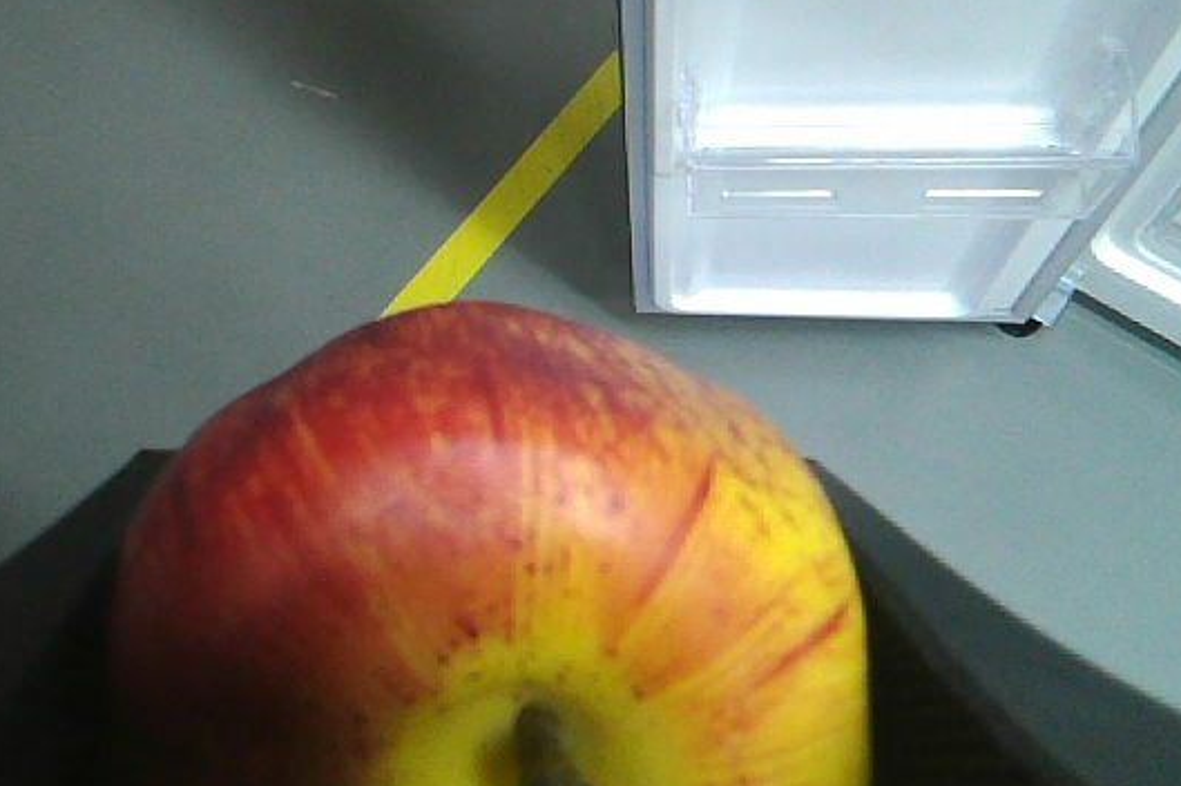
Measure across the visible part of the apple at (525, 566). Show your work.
Physical span ≈ 6.3 cm
Endpoints: (119, 566), (851, 566)
Apparent span = 851 - 119 = 732 px
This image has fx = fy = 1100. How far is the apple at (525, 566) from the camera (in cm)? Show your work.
Distance = focal length · physical span / apparent span = 1100 · 6.3 / 732 = 9.5 cm
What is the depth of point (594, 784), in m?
0.089
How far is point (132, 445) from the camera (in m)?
1.249
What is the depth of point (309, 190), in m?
1.367
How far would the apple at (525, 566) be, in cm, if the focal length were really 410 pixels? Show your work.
Distance = focal length · physical span / apparent span = 410 · 6.3 / 732 = 3.5 cm
